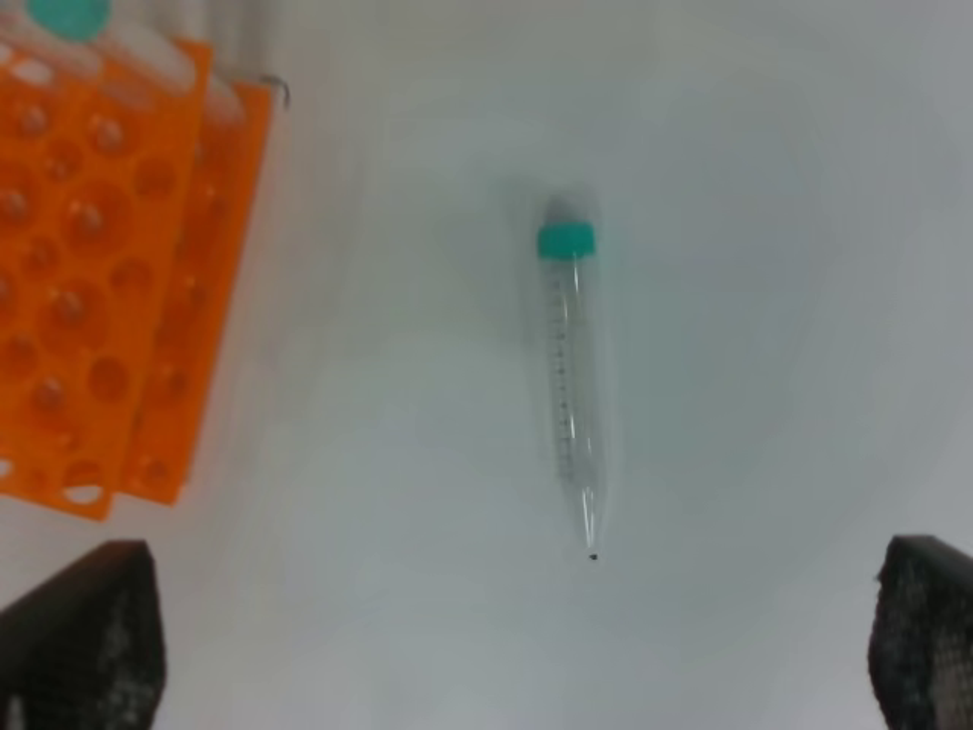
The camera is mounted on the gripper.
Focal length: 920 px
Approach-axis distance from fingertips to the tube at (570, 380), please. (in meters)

0.223 m

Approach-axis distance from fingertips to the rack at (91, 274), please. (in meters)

0.222 m

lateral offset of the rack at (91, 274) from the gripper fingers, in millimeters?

left 136 mm

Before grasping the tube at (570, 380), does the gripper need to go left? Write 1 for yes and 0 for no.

0

